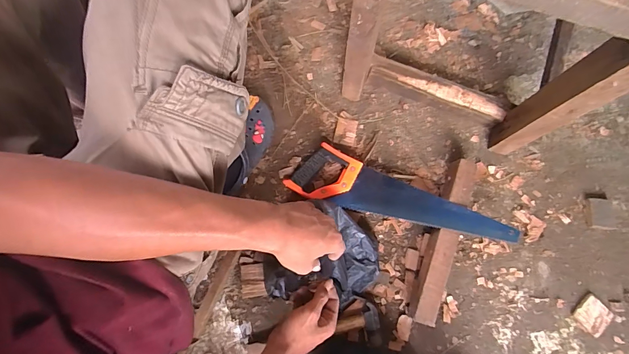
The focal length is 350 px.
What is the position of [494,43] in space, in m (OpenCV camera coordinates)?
(0.416, -0.309, 0.810)

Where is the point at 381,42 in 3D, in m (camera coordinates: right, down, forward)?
(0.152, -0.305, 0.795)

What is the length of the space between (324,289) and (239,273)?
0.226 metres

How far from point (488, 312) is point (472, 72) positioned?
51.0 centimetres

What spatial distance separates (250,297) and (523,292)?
0.526 metres

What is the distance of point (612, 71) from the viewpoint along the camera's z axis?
429 millimetres

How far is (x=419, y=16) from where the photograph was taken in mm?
817

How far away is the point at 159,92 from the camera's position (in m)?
0.294

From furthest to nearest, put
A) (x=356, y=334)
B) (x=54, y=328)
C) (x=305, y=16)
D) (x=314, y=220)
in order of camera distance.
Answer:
1. (x=305, y=16)
2. (x=356, y=334)
3. (x=314, y=220)
4. (x=54, y=328)

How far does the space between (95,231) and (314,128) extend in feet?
1.791

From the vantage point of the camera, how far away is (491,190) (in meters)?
0.719

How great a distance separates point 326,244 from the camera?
40.5 cm

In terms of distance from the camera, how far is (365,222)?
2.339 ft

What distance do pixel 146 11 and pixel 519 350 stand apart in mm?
789

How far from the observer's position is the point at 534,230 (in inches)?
27.46

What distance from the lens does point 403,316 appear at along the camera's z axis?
671mm

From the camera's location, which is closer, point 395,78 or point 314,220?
point 314,220

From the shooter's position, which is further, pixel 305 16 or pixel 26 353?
pixel 305 16

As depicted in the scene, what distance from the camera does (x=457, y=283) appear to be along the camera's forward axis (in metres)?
0.688

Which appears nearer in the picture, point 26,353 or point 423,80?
point 26,353

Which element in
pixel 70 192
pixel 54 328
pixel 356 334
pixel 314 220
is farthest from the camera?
pixel 356 334

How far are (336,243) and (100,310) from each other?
24.4cm

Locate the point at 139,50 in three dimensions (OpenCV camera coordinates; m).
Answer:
(-0.145, -0.106, 0.292)
